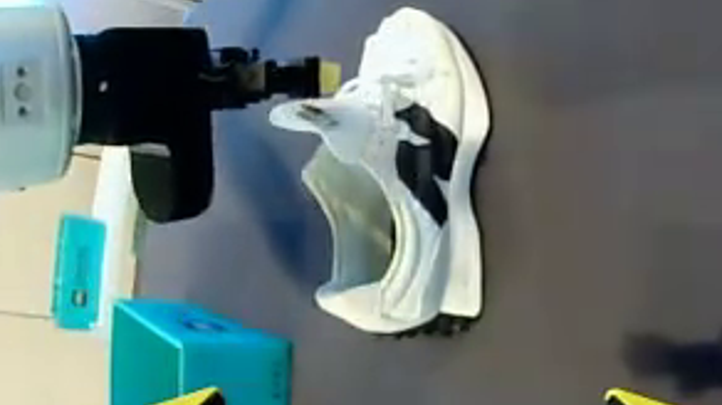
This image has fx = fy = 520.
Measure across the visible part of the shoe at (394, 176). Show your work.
Real size ≈ 13.9 cm
Edge pixels: (314, 197), (479, 155)
Size in the image = √((479 - 314)² + (197 - 155)²) = 170 px
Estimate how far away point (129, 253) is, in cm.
188.2
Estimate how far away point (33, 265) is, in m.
1.906
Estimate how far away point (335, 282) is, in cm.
39.0
